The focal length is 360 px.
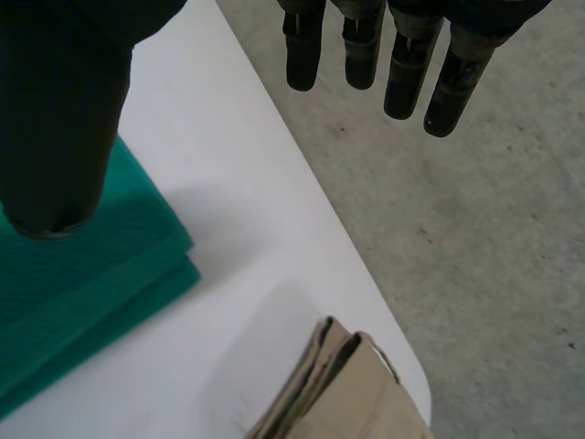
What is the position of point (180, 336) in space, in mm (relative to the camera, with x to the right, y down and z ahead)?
(-74, 82, 245)

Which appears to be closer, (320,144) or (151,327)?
(151,327)

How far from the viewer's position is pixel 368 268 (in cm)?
59.9

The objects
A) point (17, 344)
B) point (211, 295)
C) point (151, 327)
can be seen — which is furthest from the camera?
point (211, 295)

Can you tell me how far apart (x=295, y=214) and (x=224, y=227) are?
0.151m

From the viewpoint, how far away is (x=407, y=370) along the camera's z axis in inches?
21.15

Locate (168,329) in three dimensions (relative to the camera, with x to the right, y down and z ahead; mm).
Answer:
(-81, 76, 240)

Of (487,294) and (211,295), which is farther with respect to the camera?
(487,294)

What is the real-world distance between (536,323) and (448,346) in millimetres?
129

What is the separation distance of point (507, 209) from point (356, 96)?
0.271 m

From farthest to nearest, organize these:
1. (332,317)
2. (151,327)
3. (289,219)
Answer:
(289,219), (332,317), (151,327)

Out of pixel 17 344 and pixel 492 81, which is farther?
pixel 492 81

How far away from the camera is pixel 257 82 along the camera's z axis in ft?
1.929

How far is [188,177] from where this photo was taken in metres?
0.331

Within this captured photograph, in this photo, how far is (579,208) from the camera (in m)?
0.464

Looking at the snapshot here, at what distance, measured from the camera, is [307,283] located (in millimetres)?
413

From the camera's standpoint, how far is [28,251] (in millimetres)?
192

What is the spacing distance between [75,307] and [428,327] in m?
0.530

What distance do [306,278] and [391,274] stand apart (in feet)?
0.738

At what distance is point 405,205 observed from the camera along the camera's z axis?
0.555m

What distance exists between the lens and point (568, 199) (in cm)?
46.7

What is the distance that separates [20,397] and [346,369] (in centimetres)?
20.1

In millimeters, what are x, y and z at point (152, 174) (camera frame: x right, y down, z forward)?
(-113, -35, 295)
